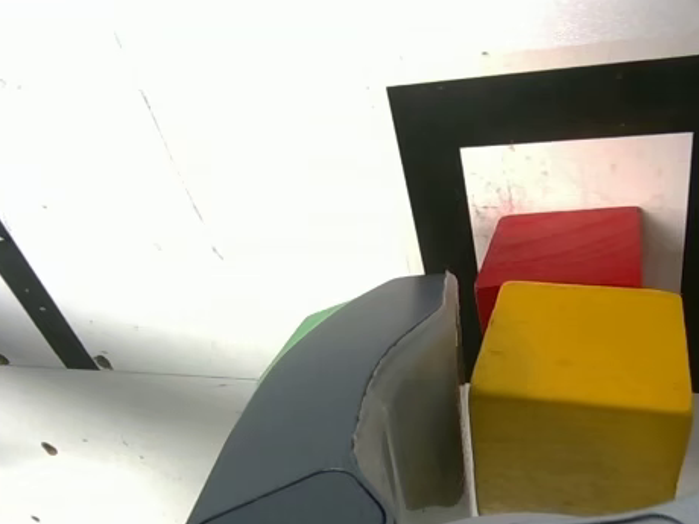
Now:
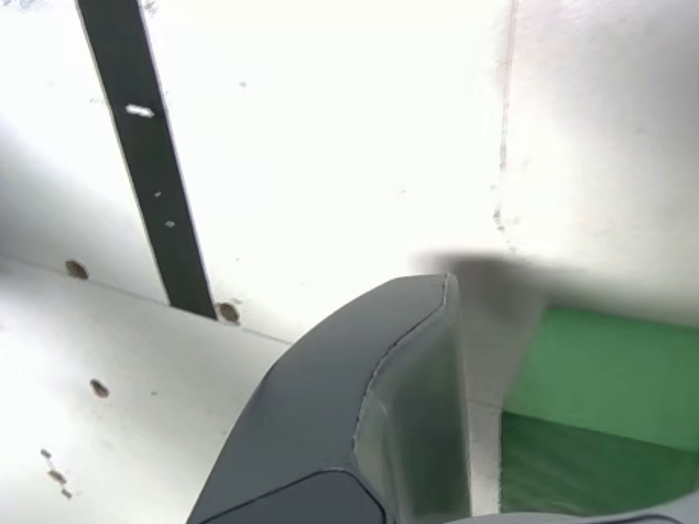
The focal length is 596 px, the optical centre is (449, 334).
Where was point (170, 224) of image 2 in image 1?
[43, 308]
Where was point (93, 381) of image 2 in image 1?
[43, 444]
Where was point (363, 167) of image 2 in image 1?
[131, 240]
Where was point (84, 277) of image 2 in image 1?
[7, 363]
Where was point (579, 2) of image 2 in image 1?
[187, 115]
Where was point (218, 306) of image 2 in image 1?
[95, 359]
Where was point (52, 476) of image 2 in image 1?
out of view
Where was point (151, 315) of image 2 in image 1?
[59, 379]
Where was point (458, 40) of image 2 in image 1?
[140, 151]
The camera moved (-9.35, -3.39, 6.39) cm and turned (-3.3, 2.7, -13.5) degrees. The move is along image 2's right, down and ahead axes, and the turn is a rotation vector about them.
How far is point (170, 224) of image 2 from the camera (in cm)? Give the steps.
Same point in image 1: (43, 308)
Lens distortion: small
Corrected for the turn = (43, 308) rotated by (3.3, -2.7, 13.5) degrees = (19, 171)
Shift in x = 19 - 170 = -151 px
Pixels from centre = 19 - 449 = -430 px
Depth = (focal length * move right - pixels from centre * move ahead) / shift = (596 * (-9.35) - (-430) * 6.39) / (-151) = (-5572.6 - (-2747.7)) / (-151) = -2824.9 / (-151) = 18.7 cm
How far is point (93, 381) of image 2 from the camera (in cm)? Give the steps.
Same point in image 1: (43, 444)
Lens distortion: small
Corrected for the turn = (43, 444) rotated by (3.3, -2.7, 13.5) degrees = (-8, 309)
Shift in x = -8 - 93 = -101 px
Pixels from centre = -8 - 449 = -457 px
Depth = (focal length * move right - pixels from centre * move ahead) / shift = (596 * (-9.35) - (-457) * 6.39) / (-101) = (-5572.6 - (-2920.23)) / (-101) = -2652.37 / (-101) = 26.3 cm
